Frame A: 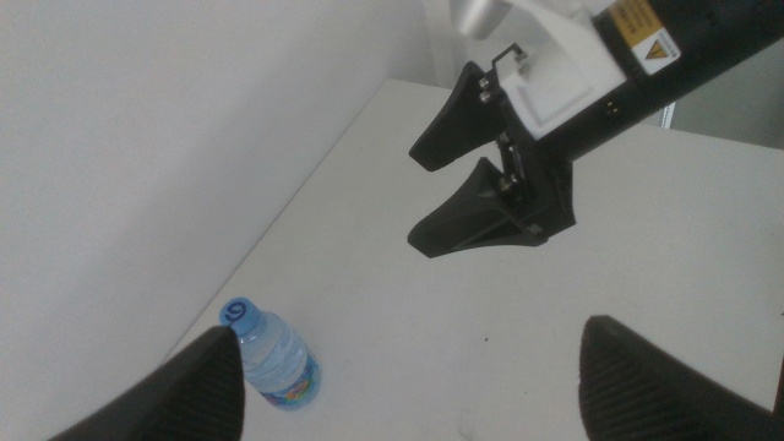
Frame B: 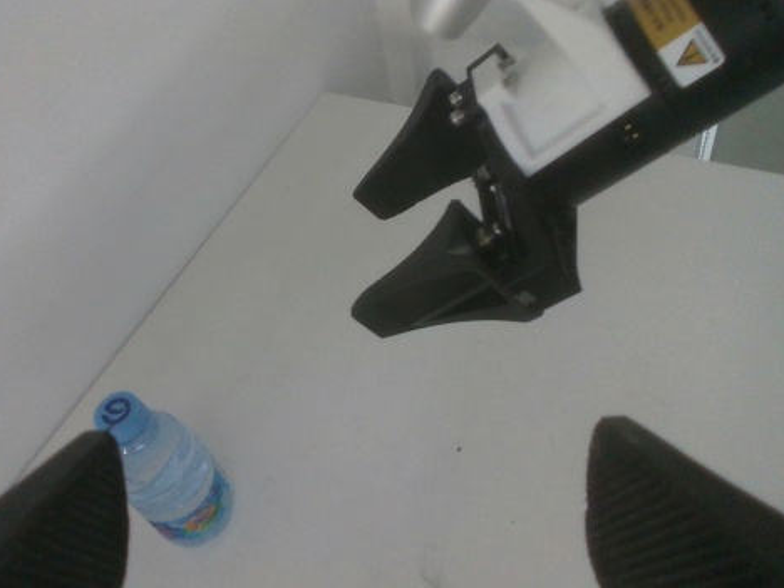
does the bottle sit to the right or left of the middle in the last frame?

left

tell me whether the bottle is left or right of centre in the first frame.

left

